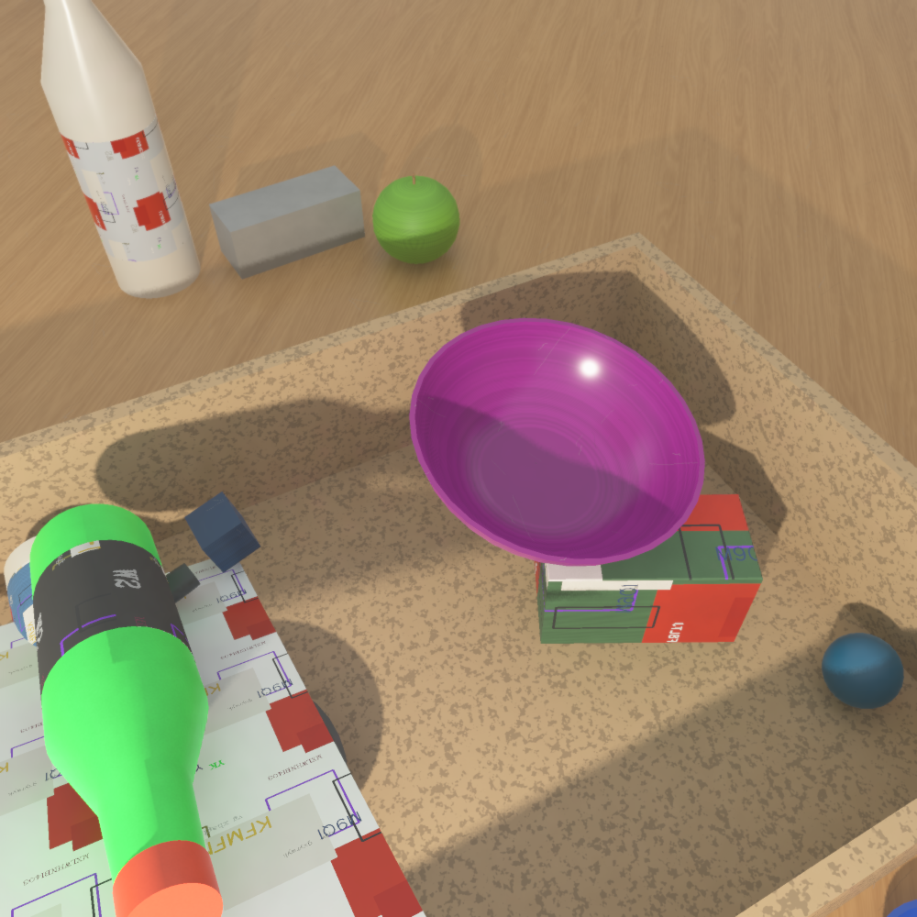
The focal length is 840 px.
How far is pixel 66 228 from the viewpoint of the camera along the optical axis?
839mm

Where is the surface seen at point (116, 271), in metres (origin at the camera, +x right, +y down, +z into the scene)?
(-0.307, -0.168, 0.753)

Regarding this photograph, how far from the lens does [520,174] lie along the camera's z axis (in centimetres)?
89.8

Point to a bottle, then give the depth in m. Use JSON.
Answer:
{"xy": [124, 705], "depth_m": 0.303}

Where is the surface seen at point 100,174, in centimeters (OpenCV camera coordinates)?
(-28.7, -22.8, 67.1)

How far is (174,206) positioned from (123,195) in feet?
0.159

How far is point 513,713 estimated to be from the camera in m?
0.491

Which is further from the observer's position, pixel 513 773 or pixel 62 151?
pixel 62 151

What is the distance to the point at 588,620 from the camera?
50.0 cm

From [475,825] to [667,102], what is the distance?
0.869m

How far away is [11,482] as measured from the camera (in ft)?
1.600

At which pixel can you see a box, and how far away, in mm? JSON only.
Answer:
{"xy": [658, 586], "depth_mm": 472}

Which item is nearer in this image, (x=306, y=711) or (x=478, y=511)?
(x=306, y=711)

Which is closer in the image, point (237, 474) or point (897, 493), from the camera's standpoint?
point (897, 493)

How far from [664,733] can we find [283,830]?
25.1 cm

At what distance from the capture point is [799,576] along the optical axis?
21.74 inches

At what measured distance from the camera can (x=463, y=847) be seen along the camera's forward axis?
0.442m

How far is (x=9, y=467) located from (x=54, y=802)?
0.712 ft

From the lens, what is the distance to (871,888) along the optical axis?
430 millimetres
